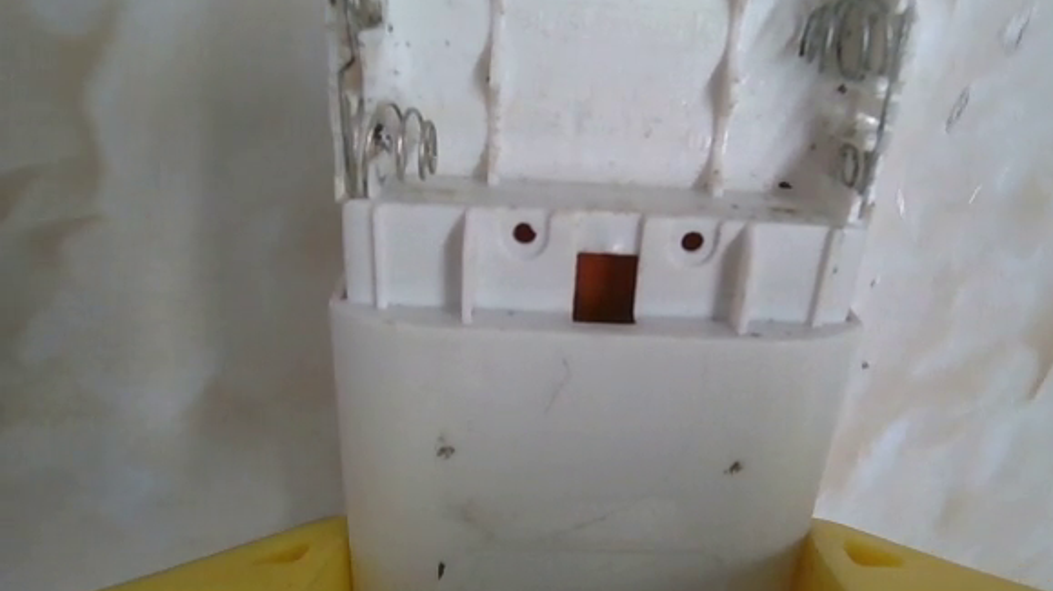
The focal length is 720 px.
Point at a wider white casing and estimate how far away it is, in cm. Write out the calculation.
Position in the image: (579, 499)
Endpoints: (333, 309), (848, 309)
Apparent size = 848 - 333 = 515 px
Actual size: about 5.0 cm
Depth = focal length * actual size / apparent size = 720 * 5.0 / 515 = 7.0 cm
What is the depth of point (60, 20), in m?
0.109
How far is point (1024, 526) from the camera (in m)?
0.154
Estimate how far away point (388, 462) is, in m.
0.071
